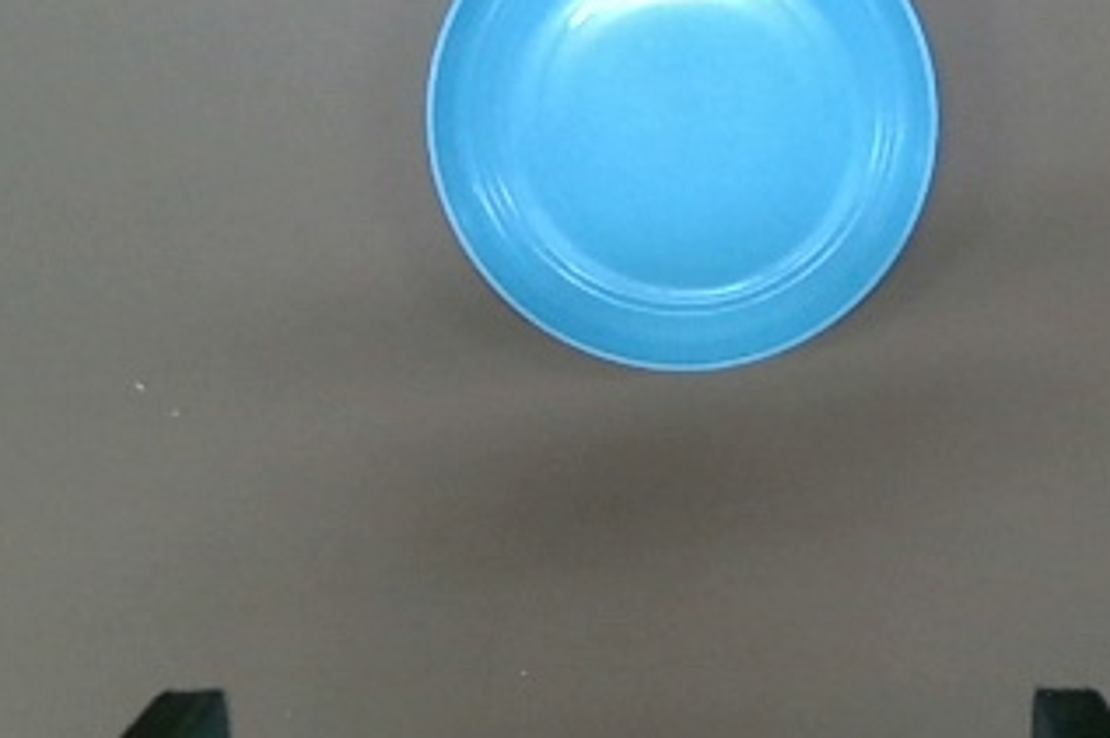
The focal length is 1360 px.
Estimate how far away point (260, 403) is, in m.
0.564
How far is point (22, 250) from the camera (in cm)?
55.1
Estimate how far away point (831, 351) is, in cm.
56.8
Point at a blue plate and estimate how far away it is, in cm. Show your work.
Location: (684, 85)
Endpoints: (428, 117), (936, 117)
Span in the image = 936 − 428 = 508 px
Physical span ≈ 19.7 cm
Depth = focal length × physical span / span in the image = 1360 × 19.7 / 508 = 52.7 cm
